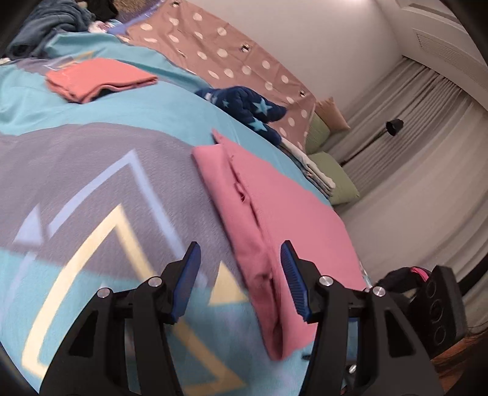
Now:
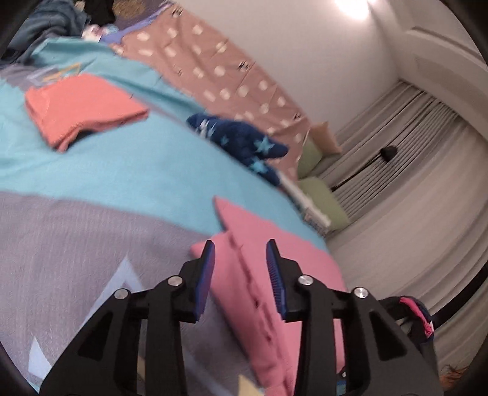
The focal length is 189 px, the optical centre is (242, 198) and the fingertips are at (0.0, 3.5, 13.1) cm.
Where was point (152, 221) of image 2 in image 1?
[157, 133]
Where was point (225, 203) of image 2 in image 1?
[222, 136]
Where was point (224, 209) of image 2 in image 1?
[221, 139]
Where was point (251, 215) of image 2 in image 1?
[248, 152]
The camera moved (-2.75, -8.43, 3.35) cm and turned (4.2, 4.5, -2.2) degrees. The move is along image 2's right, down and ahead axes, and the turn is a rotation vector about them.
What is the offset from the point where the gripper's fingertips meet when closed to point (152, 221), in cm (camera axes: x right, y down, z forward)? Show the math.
Same point in image 1: (157, 133)
Lens distortion: too large to triangulate
Depth by eye ~ 15.3 cm
Right of the camera ~ -8.0 cm
Down from the camera ~ 2.0 cm
From the fingertips = (right, down, depth) - fingertips = (-8.0, 2.0, 15.3) - (0.0, 3.5, 13.1) = (-8.0, -1.5, 2.2) cm
Would the fingertips close on that exact spot? no
